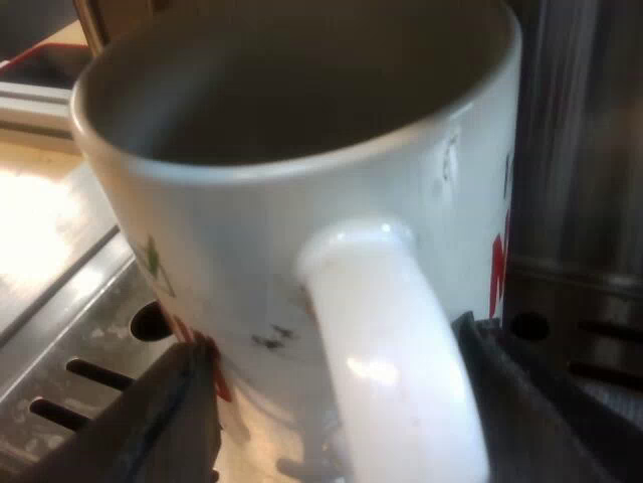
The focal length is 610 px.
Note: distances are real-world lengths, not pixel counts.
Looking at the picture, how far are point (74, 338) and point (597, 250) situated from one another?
0.164m

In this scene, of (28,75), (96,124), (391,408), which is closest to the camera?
(391,408)

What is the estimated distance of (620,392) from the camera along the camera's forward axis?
0.158m

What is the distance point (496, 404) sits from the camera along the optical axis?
3.84 inches

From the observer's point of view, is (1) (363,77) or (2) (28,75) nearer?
(1) (363,77)

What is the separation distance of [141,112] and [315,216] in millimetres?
68

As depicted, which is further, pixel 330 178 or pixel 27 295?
pixel 27 295

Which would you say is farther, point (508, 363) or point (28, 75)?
point (28, 75)

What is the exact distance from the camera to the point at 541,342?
173 mm

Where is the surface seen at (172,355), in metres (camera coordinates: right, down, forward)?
(-0.027, 0.018, 0.107)

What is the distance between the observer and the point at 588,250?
183mm

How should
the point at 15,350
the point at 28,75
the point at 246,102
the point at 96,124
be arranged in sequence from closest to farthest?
the point at 96,124, the point at 246,102, the point at 15,350, the point at 28,75

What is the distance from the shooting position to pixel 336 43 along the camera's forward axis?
0.162m

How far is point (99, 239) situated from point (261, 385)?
15.3 centimetres

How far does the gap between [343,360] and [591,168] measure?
4.49 inches

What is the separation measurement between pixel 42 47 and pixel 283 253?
0.470 metres

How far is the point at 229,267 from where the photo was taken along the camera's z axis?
4.12 inches

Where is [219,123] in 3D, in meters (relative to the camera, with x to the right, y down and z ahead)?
(-0.030, -0.034, 0.164)

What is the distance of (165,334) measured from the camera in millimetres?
197

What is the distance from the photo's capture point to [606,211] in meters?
0.174

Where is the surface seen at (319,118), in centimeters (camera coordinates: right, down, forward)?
(-0.3, -3.8, 17.4)

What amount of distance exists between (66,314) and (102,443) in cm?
14.5

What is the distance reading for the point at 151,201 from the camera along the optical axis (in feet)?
0.325
